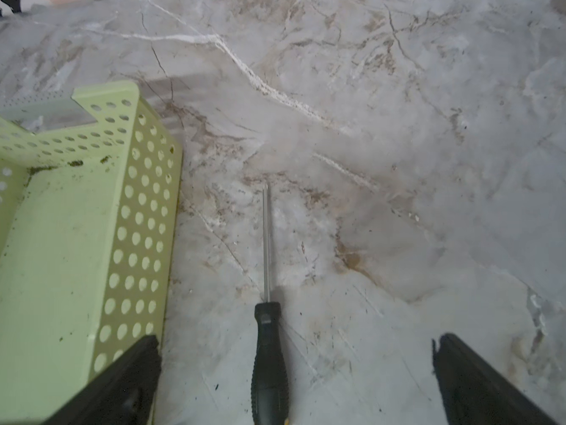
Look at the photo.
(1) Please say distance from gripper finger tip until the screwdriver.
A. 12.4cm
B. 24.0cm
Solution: A
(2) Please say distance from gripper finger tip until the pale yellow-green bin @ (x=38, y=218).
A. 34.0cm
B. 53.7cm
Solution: A
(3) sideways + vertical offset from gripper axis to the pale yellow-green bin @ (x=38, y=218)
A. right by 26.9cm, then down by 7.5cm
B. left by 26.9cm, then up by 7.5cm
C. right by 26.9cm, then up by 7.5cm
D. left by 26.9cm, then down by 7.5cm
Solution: D
